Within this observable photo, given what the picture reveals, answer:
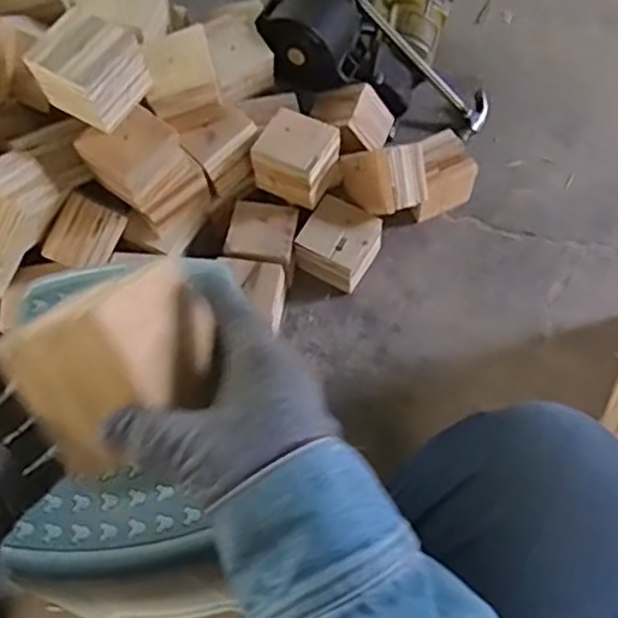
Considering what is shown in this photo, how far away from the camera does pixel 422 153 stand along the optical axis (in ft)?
3.293

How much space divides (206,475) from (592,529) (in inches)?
8.85

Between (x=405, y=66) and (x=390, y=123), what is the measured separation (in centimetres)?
10.5

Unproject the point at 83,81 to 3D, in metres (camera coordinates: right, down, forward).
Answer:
(-0.265, -0.268, 0.847)

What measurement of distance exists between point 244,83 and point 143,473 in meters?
0.678

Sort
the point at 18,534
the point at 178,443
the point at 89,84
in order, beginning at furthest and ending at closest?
the point at 89,84 → the point at 18,534 → the point at 178,443

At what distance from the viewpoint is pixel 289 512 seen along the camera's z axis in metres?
0.332

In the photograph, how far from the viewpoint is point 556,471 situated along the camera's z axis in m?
0.400

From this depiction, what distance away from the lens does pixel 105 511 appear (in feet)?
1.952

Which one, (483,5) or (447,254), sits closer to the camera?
(447,254)

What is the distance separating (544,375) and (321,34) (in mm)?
603

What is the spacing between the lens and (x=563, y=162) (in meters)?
1.126

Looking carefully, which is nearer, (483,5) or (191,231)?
(191,231)

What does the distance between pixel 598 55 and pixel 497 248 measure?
0.479 m

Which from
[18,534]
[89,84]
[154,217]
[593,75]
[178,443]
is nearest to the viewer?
[178,443]

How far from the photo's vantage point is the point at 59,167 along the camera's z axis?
3.050 ft

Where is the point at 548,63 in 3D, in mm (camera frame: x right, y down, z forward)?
(430, -440, 1239)

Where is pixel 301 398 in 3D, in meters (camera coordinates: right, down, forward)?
(-0.004, 0.048, 0.368)

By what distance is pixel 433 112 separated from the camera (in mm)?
1170

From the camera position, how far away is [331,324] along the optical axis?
99.8cm

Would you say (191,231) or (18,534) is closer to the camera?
(18,534)

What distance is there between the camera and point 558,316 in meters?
0.990

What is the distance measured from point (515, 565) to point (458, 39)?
110.0 cm
